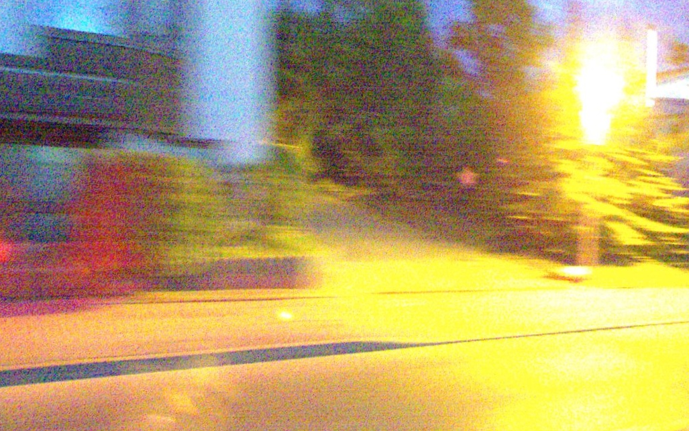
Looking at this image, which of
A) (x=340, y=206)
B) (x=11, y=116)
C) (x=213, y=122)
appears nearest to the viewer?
(x=11, y=116)

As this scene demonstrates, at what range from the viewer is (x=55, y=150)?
11.5 metres

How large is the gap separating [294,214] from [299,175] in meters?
2.34

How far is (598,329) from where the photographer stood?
9.66 meters

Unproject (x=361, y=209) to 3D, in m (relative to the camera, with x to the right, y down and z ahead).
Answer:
(0.62, -0.21, 23.10)

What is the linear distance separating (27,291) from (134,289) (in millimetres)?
1452

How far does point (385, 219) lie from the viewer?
69.1 ft

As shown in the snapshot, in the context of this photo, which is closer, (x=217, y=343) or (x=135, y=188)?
(x=217, y=343)

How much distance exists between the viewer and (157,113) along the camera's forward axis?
38.2 feet

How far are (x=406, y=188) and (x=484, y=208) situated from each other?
474cm

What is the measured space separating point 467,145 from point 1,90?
14458 millimetres

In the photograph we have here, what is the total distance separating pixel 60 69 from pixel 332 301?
18.0 feet

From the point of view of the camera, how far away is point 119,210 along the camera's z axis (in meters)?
8.99

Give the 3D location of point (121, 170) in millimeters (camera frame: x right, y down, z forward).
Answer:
(-2925, -559, 9068)

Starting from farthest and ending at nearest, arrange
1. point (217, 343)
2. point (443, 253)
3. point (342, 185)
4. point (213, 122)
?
point (342, 185) → point (443, 253) → point (213, 122) → point (217, 343)

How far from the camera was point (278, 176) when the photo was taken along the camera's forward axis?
12.1 metres

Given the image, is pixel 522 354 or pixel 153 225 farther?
pixel 153 225

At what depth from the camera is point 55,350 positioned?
678 cm

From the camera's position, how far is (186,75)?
12.0 meters

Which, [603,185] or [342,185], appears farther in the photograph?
[342,185]

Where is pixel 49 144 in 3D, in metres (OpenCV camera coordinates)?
(-4.87, -1.12, 11.49)

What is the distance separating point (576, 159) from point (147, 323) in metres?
9.87

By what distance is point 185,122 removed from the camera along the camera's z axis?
12.1 meters
